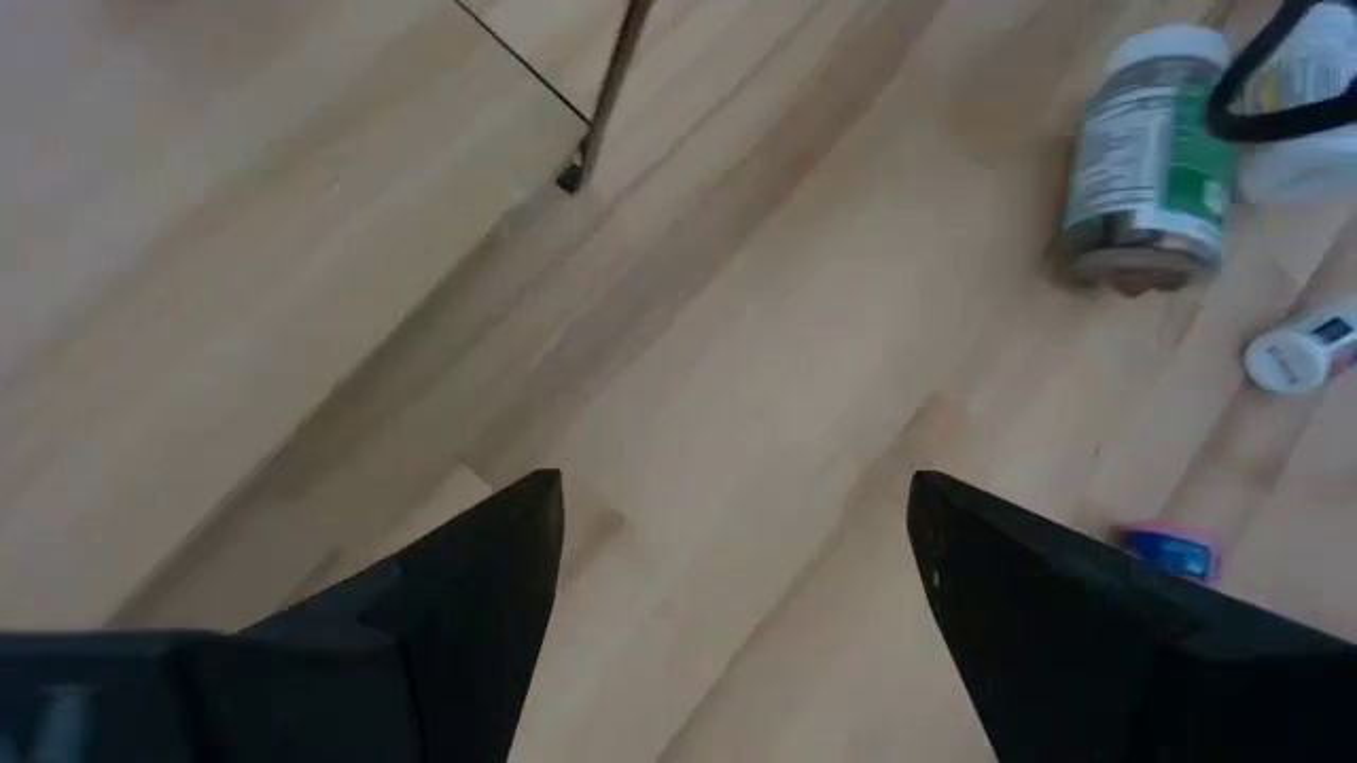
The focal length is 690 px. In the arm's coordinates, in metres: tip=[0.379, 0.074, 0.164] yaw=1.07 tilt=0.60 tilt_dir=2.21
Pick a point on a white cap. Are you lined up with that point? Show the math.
White cap: at (1283, 357)
Where the gripper would land if lowered straight down: (592, 514)
Error right in the picture ≈ 0.350 m
Error up in the picture ≈ 0.077 m
Picture right, in the arm's axes = (cos(yaw), sin(yaw)) = (cos(1.07), sin(1.07)) = (0.480, 0.877)
Picture up, in the arm's axes = (-sin(yaw), cos(yaw)) = (-0.877, 0.480)
Move = error right * picture right + error up * picture up = 0.350 * (0.480, 0.877) + 0.077 * (-0.877, 0.480) = (0.100, 0.344) m
New position = tip + move = (0.379, 0.074) + (0.100, 0.344) = (0.479, 0.418) m
Distance to move = sqrt(0.100^2 + 0.344^2) = 0.358 m
Lined up (within 0.02 m)? 0.358 >= 0.02, so no
